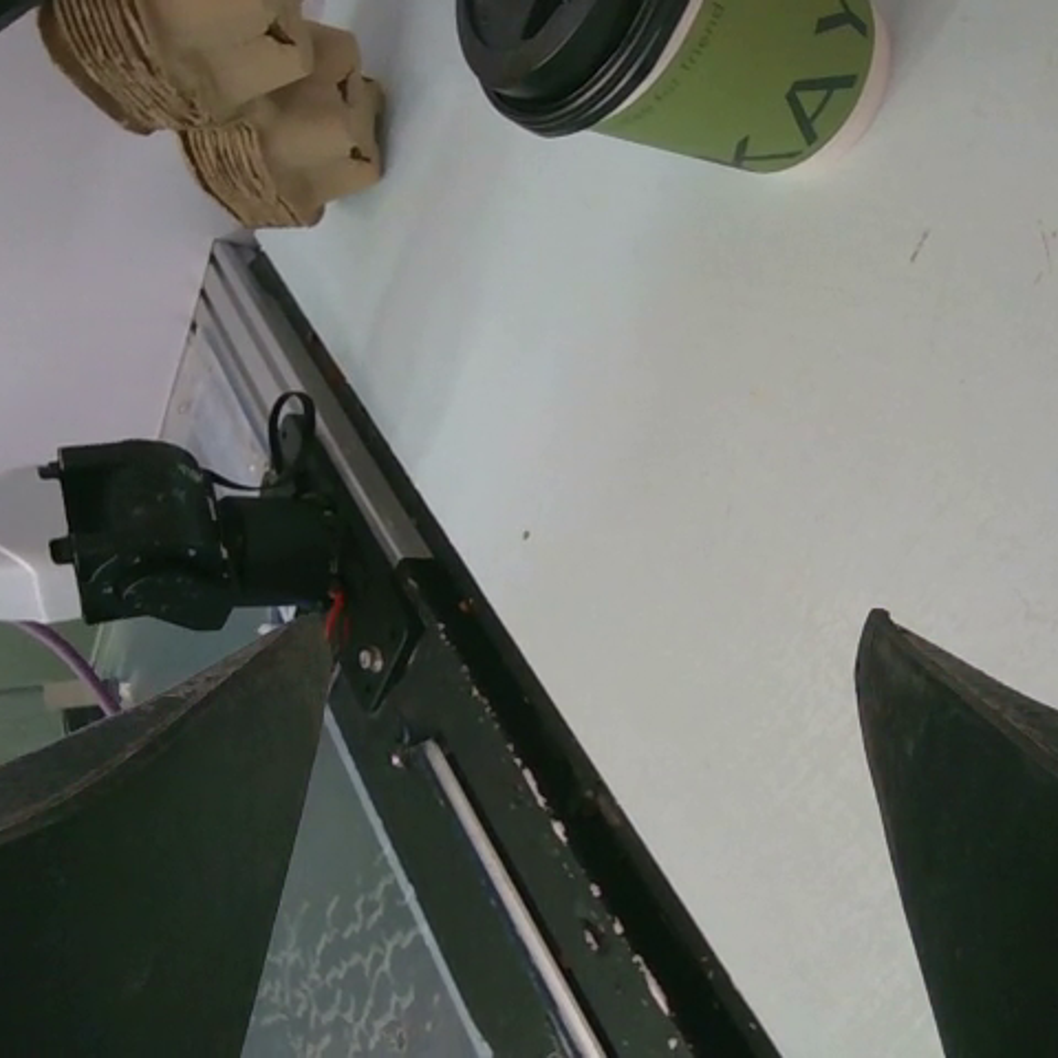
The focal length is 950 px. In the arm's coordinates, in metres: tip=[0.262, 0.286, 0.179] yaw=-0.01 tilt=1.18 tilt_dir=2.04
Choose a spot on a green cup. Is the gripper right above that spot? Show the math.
Green cup: pixel (737, 82)
Going straight down, the gripper lands at: (1046, 621)
Gap right in the image: about -0.046 m
Gap up in the image: about 0.146 m
Image right, in the arm's axes = (cos(yaw), sin(yaw)) = (cos(-0.01), sin(-0.01)) = (1.000, -0.010)
Image up, in the arm's axes = (-sin(yaw), cos(yaw)) = (0.010, 1.000)
Move = gap right * image right + gap up * image up = -0.046 * (1.000, -0.010) + 0.146 * (0.010, 1.000) = (-0.045, 0.146) m
Target = tip + move = (0.262, 0.286) + (-0.045, 0.146) = (0.217, 0.432) m
Distance to move = sqrt((-0.045)^2 + 0.146^2) = 0.153 m
Lined up (within 0.02 m)? 0.153 >= 0.02, so no
